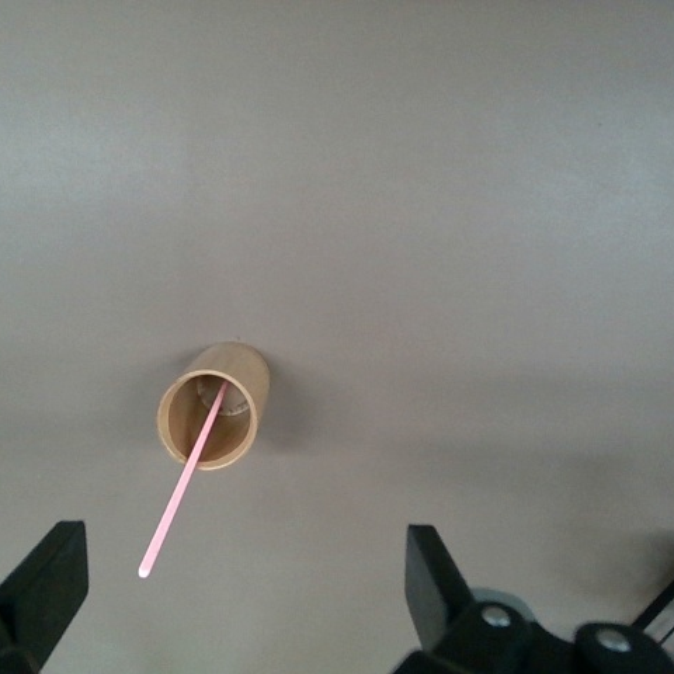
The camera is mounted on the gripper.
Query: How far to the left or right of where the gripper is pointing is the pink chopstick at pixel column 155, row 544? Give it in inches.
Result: That's 3.0 inches left.
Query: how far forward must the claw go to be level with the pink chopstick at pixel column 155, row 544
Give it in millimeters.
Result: Something like 189 millimeters.
